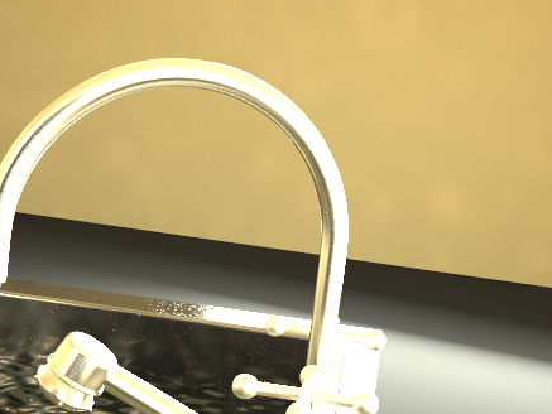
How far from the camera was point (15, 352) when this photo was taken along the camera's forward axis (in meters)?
1.87

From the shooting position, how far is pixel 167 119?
6.10 metres

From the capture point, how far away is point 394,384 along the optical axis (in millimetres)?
4037

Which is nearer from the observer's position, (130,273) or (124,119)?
(130,273)

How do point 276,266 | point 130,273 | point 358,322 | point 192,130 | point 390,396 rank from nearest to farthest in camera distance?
point 390,396 < point 358,322 < point 130,273 < point 276,266 < point 192,130

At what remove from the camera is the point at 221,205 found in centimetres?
613

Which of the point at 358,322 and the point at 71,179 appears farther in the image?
the point at 71,179

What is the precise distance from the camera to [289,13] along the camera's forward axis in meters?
5.93

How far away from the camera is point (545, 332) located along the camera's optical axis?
16.4 feet

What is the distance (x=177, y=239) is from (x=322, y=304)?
5265 mm

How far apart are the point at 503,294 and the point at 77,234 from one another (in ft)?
7.27

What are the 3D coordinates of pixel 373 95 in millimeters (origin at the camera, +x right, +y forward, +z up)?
(519, 5936, 597)

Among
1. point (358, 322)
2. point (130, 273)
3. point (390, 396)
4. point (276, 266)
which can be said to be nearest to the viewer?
point (390, 396)

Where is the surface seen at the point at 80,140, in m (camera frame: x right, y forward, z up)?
(-1.06, 6.18, 0.36)

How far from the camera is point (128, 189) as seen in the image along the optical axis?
619 cm

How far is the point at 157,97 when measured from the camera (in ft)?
20.0

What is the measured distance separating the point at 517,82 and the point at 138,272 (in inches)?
87.0

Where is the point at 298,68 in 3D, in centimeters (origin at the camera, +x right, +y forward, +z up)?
(12, 597, 74)

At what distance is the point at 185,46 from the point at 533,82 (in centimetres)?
187

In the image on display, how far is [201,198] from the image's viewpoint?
242 inches

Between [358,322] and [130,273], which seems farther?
[130,273]

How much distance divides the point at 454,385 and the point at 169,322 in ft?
8.08

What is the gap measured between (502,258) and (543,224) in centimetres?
29
